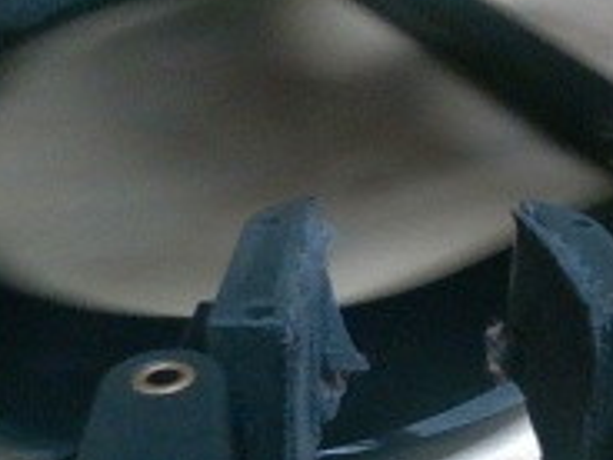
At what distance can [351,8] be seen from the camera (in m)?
0.30

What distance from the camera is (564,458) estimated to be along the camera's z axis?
3.15 inches

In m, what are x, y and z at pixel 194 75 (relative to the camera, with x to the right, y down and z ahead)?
(-0.040, -0.057, 0.268)

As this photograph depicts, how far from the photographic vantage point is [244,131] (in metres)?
0.24

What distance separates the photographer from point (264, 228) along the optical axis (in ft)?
0.33

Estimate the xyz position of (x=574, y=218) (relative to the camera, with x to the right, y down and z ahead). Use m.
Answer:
(0.037, -0.002, 0.096)

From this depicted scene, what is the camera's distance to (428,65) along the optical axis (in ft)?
0.88

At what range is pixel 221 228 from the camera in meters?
0.21

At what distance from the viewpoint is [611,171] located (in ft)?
0.72

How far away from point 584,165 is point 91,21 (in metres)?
0.20

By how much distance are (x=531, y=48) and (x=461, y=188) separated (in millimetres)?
88

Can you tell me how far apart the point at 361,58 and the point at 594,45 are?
91 mm

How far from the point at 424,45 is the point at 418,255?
0.368 feet

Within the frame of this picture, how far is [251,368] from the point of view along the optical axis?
0.08 metres

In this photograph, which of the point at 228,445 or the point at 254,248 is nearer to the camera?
the point at 228,445

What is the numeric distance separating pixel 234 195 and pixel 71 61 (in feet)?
0.33

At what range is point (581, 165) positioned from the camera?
223 mm

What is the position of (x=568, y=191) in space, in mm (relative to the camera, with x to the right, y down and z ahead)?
(80, -12, 215)

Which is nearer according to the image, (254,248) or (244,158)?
(254,248)

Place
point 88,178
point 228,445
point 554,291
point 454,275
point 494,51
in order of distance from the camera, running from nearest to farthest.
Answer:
point 228,445 → point 554,291 → point 454,275 → point 88,178 → point 494,51

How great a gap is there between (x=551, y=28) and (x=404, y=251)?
0.14m

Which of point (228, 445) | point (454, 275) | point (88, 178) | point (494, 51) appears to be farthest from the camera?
point (494, 51)

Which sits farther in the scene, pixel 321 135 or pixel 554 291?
pixel 321 135
